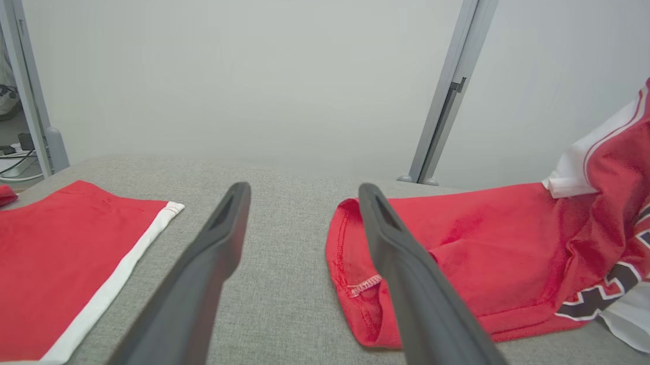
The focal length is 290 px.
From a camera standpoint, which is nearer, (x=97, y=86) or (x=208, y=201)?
(x=208, y=201)

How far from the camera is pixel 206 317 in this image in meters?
0.07

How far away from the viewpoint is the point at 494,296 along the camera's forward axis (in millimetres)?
230

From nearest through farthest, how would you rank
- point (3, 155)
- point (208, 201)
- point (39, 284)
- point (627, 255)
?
point (39, 284)
point (627, 255)
point (208, 201)
point (3, 155)

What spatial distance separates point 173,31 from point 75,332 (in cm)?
62.2

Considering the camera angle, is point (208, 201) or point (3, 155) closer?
point (208, 201)

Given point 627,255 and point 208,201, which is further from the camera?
point 208,201

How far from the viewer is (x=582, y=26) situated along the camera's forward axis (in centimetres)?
58.0

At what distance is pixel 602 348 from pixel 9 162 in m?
1.51

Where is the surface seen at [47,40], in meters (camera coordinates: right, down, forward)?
(-0.643, -0.330, 0.600)

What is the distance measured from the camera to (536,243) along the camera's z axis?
0.27 m

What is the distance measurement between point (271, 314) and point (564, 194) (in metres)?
0.29

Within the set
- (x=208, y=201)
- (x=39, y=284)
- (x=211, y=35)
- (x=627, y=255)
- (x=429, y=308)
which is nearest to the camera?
(x=429, y=308)

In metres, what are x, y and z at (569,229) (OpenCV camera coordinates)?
(0.229, 0.044, 0.273)

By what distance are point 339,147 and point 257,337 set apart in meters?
0.57

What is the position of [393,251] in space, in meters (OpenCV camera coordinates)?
(0.018, 0.018, 0.077)

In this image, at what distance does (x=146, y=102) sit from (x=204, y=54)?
0.20 metres

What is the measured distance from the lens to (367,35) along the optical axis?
59.9cm

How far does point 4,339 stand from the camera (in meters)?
0.16

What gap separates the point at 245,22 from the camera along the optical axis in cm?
58.7

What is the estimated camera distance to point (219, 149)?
72.9 centimetres

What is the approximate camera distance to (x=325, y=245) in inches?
11.05

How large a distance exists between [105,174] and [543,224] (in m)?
0.51
